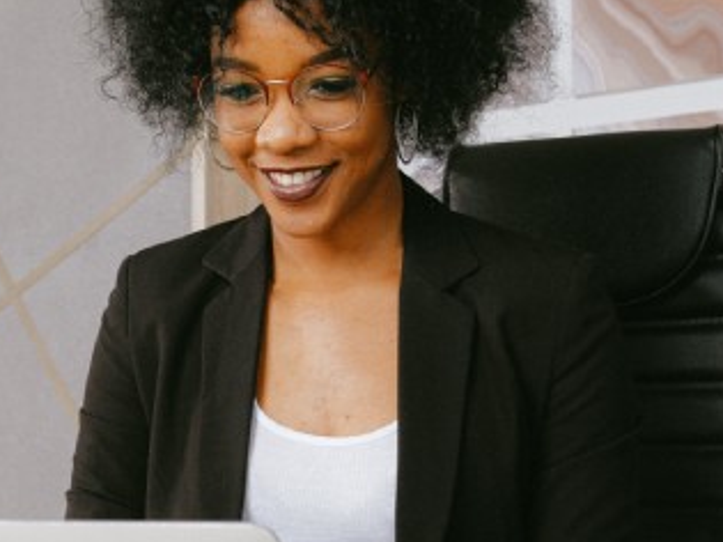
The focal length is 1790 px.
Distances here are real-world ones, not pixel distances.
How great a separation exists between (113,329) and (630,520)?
1.80 ft

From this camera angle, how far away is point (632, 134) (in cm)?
178

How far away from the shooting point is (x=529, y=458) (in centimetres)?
164

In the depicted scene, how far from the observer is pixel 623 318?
5.82ft

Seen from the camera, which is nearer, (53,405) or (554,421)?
(554,421)

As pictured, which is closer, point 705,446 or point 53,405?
point 705,446

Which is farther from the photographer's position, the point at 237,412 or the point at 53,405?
the point at 53,405

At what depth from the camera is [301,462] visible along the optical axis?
165 centimetres

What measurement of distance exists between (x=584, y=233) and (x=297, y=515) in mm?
398

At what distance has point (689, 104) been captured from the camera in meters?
2.49

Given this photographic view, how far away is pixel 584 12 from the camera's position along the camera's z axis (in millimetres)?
2586

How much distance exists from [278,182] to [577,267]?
0.93ft

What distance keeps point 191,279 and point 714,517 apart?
55cm

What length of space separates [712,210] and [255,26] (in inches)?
18.1

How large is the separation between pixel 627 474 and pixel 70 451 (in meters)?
1.62

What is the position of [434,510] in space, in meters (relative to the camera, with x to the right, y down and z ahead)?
(0.06, 0.21, 1.59)

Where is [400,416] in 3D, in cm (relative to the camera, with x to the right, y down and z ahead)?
(4, 13, 162)

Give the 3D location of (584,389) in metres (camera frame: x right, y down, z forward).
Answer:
(0.20, 0.11, 1.62)

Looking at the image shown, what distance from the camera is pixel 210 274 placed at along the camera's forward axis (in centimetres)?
179

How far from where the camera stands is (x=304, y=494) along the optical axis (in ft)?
5.38

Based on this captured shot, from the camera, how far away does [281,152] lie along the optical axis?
5.29 ft
